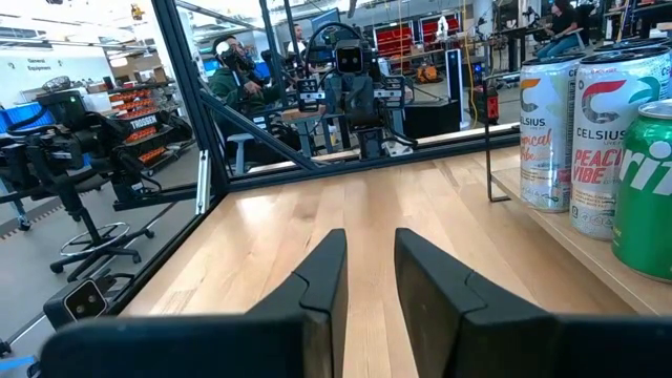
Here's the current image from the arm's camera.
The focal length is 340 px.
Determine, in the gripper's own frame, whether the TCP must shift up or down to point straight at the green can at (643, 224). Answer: down
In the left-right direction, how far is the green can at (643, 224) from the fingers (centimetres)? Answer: 20.8 cm to the right
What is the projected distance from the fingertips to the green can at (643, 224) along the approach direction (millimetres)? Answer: 120 mm
